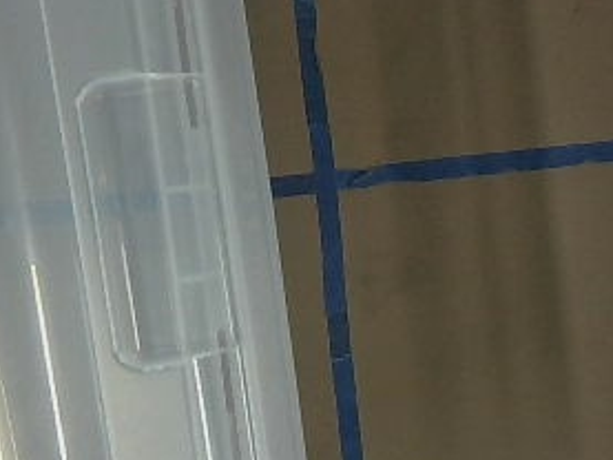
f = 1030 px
Range to the spot at pixel (594, 136)? No need to be exact. Say it as you would aloud.
Forty-eight centimetres
Not the pixel distance, the real one: how far is the spot at pixel (386, 189) from the spot at pixel (244, 295)? No need to be exact. Say it as you would aloud.
Nineteen centimetres
depth of the spot at pixel (244, 295)
No need to be exact. Say it as you would aloud.
Thirty-one centimetres
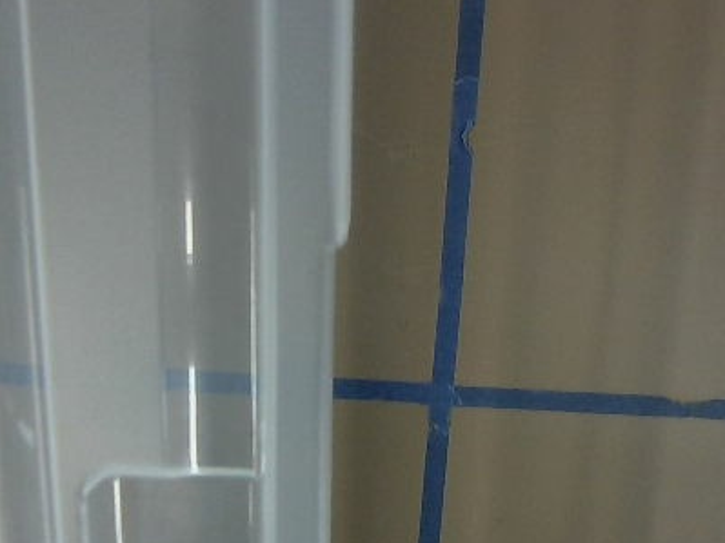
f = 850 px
Range to the spot at pixel (246, 140)? No need to be exact. Say it as you would aloud.
Thirty-six centimetres
Not the pixel distance, the real one: how far is the spot at pixel (469, 353) from the spot at pixel (357, 284)? No need to be exact. Say it as you would aloud.
Six centimetres
depth of the spot at pixel (424, 536)
No need to be exact. Say it as you would aloud.
Thirty-nine centimetres
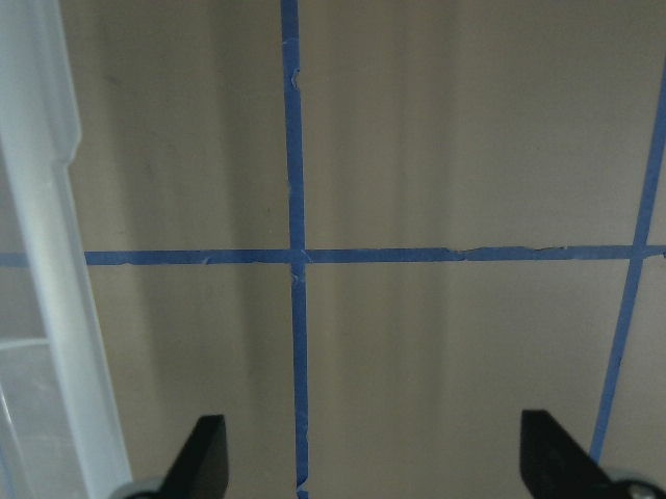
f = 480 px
Range to the spot at pixel (642, 110)? No need to be exact. Say it as you would aloud.
Thirty-one centimetres
Not the pixel distance, the real one: how far is the spot at pixel (642, 110) from the spot at pixel (198, 33)? No need to be exact. Say it as you would aloud.
Twenty-eight centimetres
depth of the spot at pixel (637, 387)
No need to be exact. Say it as you would aloud.
Thirty-eight centimetres
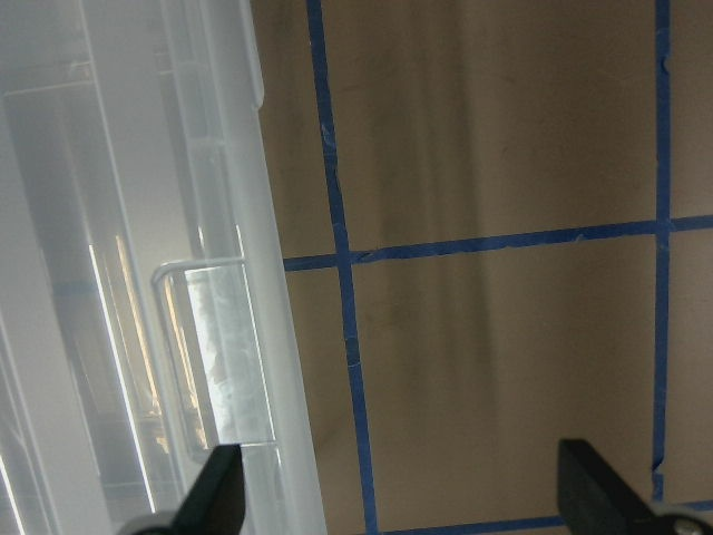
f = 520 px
Range to the spot at pixel (303, 23)? No need to be exact. Say it as you would aloud.
Thirty-five centimetres
Not the pixel distance, the real one: how far is the spot at pixel (566, 372) from the spot at pixel (303, 23)? No need to be exact. Say it as you would aloud.
Thirty-two centimetres
depth of the spot at pixel (384, 458)
No need to be exact. Say it as you would aloud.
Forty-two centimetres
